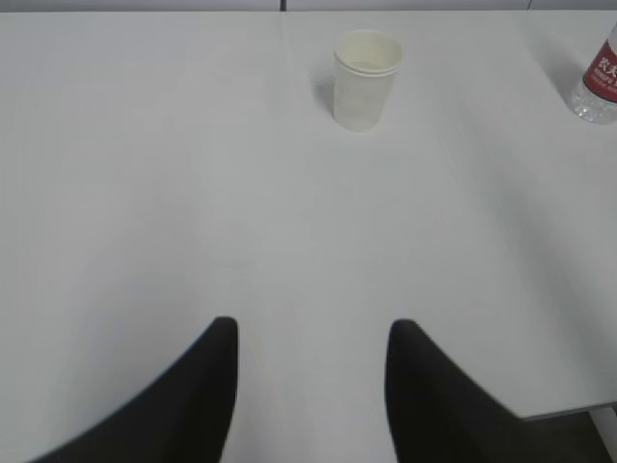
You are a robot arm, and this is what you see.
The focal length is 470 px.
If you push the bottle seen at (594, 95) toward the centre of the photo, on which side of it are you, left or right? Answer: right
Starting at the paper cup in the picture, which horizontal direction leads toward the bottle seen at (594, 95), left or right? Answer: right
